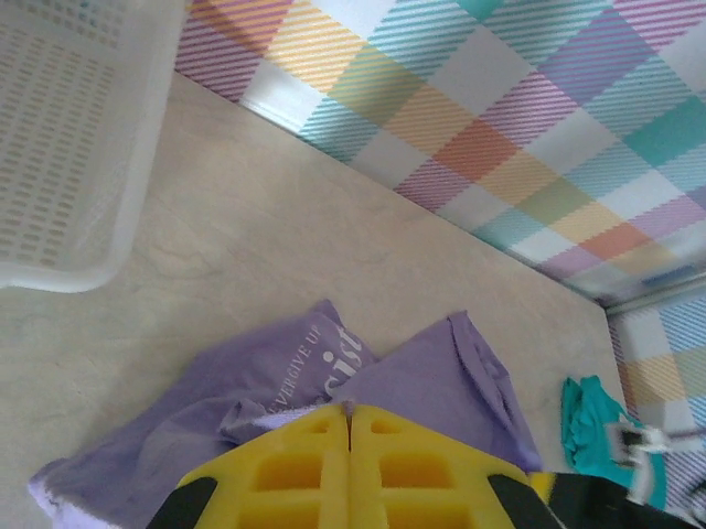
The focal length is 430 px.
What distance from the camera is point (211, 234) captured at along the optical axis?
0.46 metres

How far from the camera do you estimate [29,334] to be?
0.34 meters

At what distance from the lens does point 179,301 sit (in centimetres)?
41.3

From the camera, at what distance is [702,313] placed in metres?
0.81

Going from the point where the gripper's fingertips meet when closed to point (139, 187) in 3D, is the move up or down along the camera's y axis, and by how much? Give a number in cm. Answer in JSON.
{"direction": "up", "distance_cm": 9.4}

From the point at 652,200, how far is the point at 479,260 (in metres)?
0.27

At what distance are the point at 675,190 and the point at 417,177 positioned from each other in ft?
1.25

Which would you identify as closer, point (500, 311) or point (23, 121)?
point (23, 121)

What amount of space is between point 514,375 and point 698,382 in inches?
15.96

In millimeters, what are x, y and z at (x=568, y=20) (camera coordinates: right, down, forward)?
(229, -253, 442)

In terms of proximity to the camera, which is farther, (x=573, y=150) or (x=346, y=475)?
(x=573, y=150)

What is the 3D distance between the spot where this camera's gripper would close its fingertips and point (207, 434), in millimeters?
307

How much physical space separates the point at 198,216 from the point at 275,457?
16.76 inches

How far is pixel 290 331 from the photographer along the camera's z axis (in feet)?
1.41

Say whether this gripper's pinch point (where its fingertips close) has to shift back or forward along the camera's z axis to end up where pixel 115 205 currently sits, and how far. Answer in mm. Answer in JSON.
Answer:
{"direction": "forward", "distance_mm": 230}

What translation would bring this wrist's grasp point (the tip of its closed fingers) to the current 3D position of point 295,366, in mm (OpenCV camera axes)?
(-50, 61, 323)

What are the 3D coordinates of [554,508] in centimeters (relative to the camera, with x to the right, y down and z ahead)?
(21.3, 24.9, 43.9)

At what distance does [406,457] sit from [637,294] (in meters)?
1.00

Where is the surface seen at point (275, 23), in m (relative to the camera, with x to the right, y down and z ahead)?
(-0.078, -0.264, 0.467)

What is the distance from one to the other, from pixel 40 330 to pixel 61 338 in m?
0.02

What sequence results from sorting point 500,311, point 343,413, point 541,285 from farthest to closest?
1. point 541,285
2. point 500,311
3. point 343,413

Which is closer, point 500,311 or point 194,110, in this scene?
point 194,110

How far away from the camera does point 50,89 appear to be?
1.371ft

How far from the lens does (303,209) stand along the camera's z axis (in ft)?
1.80

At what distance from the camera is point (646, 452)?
435 mm

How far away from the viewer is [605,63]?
1.565 ft

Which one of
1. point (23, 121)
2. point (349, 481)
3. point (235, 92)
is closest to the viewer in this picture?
point (349, 481)
